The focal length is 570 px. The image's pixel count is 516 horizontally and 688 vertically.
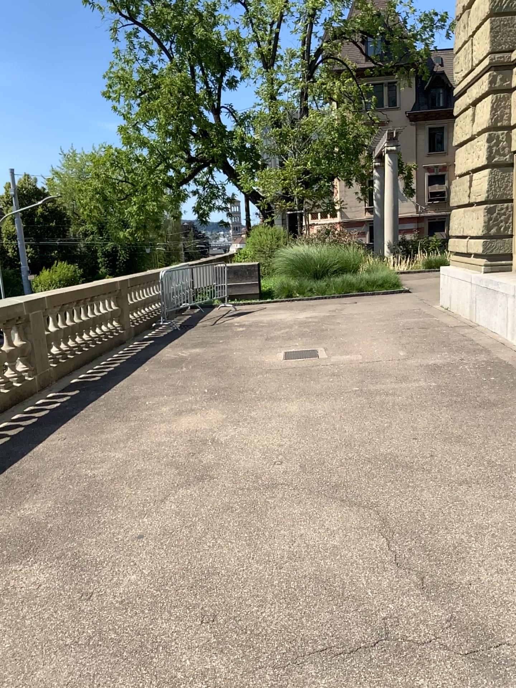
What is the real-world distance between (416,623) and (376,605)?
18 cm

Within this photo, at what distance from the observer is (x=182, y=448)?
4.34 metres

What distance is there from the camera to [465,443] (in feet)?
12.8

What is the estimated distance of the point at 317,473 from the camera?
370 centimetres

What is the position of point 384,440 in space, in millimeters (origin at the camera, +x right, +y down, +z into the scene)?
(915, 749, 4121)

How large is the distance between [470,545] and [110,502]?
2.08 meters

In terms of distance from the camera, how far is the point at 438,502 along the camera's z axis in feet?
10.3

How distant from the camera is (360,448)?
4.02m

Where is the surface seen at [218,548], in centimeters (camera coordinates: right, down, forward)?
(-20, 107, 291)

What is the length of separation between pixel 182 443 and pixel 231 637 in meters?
2.29

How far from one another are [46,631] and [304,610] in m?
1.08

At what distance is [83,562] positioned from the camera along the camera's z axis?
2.91m

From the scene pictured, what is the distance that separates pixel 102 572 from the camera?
2.80 m

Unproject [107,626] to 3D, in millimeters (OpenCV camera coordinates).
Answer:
(-623, 1209, 2395)

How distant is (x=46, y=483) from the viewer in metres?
3.92

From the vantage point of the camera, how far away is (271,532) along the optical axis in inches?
119
